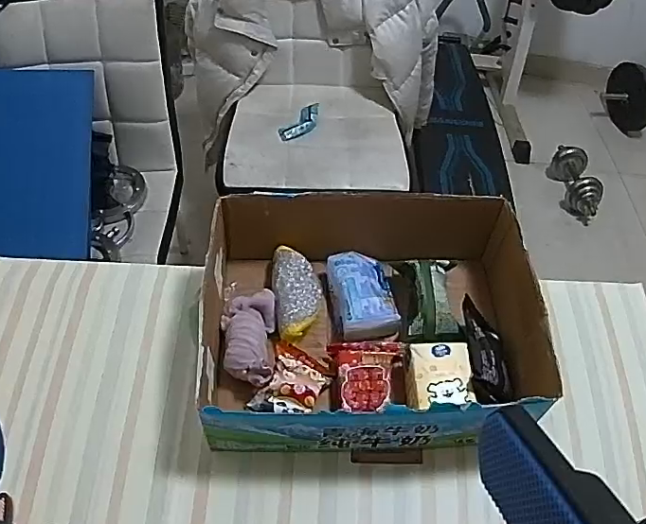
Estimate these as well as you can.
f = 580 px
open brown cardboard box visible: Y.
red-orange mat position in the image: Not in this picture.
